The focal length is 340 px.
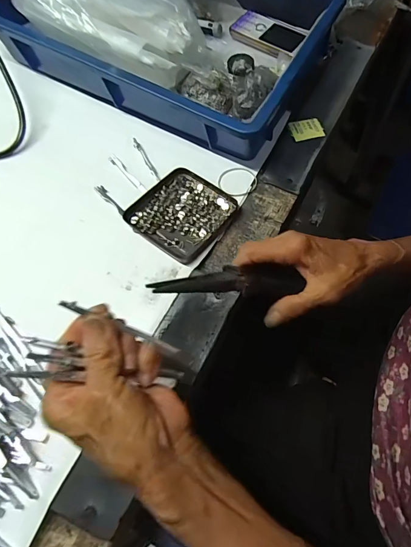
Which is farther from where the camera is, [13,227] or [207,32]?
[207,32]

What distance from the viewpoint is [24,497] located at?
314 millimetres

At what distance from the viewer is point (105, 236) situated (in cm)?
41.1

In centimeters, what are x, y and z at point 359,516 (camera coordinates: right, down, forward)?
(18.4, 27.8, 38.7)

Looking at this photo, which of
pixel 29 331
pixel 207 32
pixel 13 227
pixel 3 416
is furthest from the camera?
pixel 207 32

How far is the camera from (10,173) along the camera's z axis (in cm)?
47.3

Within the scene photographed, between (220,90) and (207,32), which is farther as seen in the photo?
(207,32)

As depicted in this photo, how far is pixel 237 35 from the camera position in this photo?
0.506 metres

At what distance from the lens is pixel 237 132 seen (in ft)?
1.183

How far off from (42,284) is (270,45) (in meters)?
0.443

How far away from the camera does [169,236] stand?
394 millimetres

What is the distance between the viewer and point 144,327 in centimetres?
34.8

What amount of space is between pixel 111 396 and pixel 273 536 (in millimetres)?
136

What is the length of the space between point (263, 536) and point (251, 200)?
311mm

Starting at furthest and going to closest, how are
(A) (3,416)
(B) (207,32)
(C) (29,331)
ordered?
(B) (207,32) > (C) (29,331) > (A) (3,416)

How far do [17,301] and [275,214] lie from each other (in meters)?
0.279

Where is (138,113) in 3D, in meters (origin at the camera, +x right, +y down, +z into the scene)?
(-0.082, -0.225, 0.487)

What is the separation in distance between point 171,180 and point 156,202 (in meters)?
0.035

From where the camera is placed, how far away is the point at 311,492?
41.0cm

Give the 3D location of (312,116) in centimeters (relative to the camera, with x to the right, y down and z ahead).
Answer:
(15.5, -22.5, 44.1)

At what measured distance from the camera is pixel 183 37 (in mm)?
430

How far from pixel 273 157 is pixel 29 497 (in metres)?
0.401

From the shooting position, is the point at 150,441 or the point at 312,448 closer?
the point at 150,441
